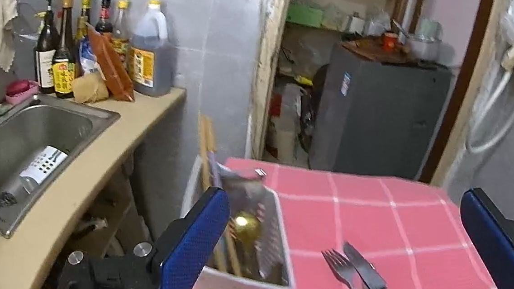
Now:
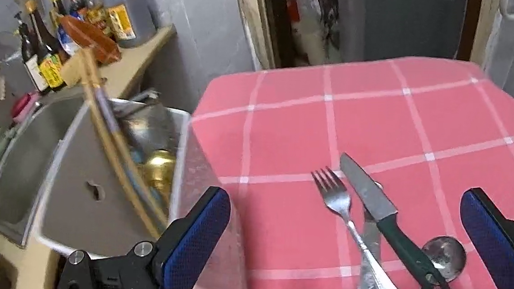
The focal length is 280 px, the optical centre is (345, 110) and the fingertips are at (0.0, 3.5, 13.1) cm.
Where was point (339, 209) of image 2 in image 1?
[345, 279]
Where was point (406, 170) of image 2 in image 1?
[392, 258]
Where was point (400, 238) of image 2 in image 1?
out of view
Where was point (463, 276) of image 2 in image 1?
out of view
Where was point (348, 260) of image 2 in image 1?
out of view
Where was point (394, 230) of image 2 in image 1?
out of view
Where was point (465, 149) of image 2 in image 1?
[434, 248]
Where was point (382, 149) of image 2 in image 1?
[374, 242]
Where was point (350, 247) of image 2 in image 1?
out of view
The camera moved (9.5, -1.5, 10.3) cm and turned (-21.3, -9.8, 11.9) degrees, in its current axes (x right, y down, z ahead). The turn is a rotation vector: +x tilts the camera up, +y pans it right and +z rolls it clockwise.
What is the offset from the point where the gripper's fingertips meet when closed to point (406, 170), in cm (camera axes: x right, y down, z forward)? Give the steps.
In image 1: (392, 258)
Lens distortion: too large to triangulate
Depth ≈ 28.2 cm
Right of the camera ≈ 6.4 cm
Down from the camera ≈ 6.2 cm
Offset = (right, down, depth) - fingertips = (6.4, 6.2, 28.2) - (0.0, 3.5, 13.1) = (6.4, 2.7, 15.1) cm
Between the fingers? no
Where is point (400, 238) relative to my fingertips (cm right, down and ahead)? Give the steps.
In image 1: out of view, so can't triangulate
Depth ≈ 23.0 cm
Right of the camera ≈ 5.0 cm
Down from the camera ≈ 11.5 cm
Offset = (right, down, depth) - fingertips = (5.0, 11.5, 23.0) - (0.0, 3.5, 13.1) = (5.0, 8.0, 9.9) cm
Between the fingers? no
